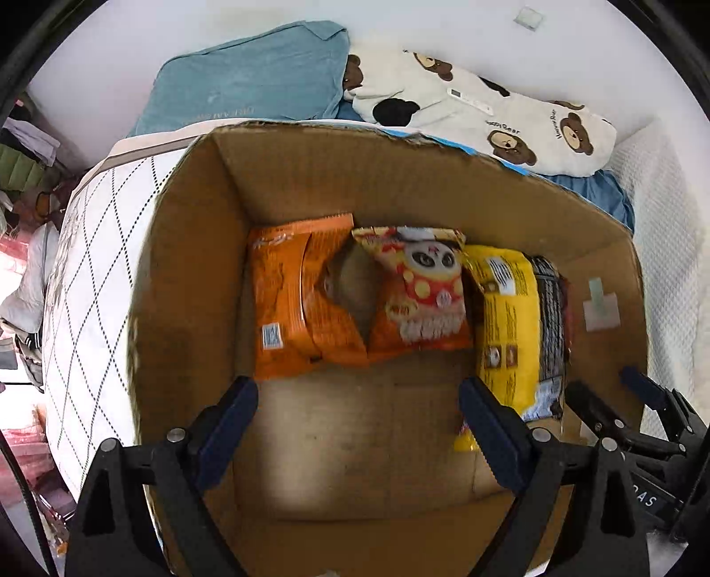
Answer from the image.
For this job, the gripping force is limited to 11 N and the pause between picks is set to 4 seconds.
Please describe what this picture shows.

The picture shows a gripper with dark fingers positioned over an open container holding several colourful snack packets, with fabric items and a white wall around it.

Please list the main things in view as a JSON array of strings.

["open cardboard box", "orange packet", "red and orange packet with a cartoon character", "yellow and black packet", "black gripper fingers", "teal fabric item", "bear-print fabric item", "white quilted fabric with dark dotted lines", "white wall"]

The panda-print packet at (422,293) is how far from the camera in centimeters?

Approx. 16.3 cm

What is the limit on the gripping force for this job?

The gripping force is limited to 11 N.

Depth of the yellow packet at (506,320) minus depth of the open cardboard box at (187,249) in centimeters?

Approx. 6.2 cm

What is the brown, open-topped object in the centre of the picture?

A cardboard box

